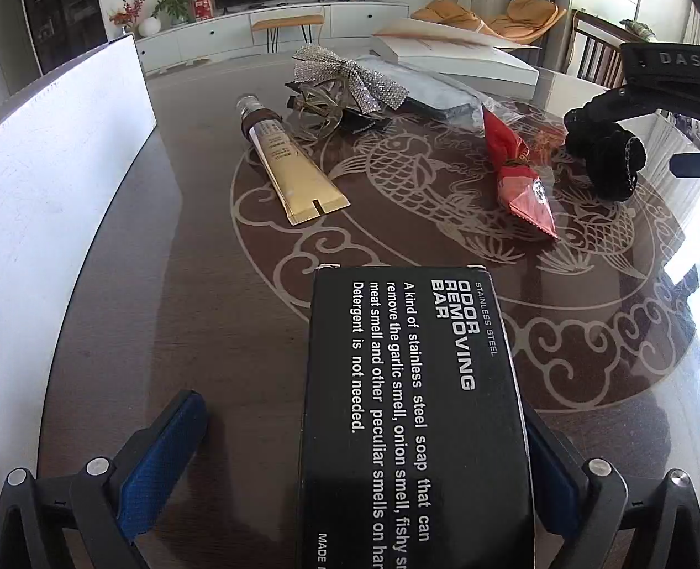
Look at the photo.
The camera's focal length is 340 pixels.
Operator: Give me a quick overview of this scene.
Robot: A gripper is around a black box of odor removing bar on a dark, shiny table with a decorative pattern. Further back on the table are a gold tube, a glittery bow, a red packet, a clear plastic bag and a black object. A white cabinet and some chairs can be seen in the room behind.
Operator: Of the glittery silver bow at (350, 78) and the point at (515, 172), which one is farther from the camera? Reply in plain English.
Robot: It's the glittery silver bow.
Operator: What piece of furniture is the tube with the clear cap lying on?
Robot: It is lying on a dark, glossy table.
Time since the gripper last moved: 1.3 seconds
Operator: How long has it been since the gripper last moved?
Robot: It has been 1.3 seconds since the gripper last moved.
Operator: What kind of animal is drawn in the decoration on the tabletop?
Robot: The tabletop decoration shows scaly fish.
Operator: i need the depth for the black box at (411, 444)
No need to be exact. Reply in plain English.
Robot: Maybe 7 cm.
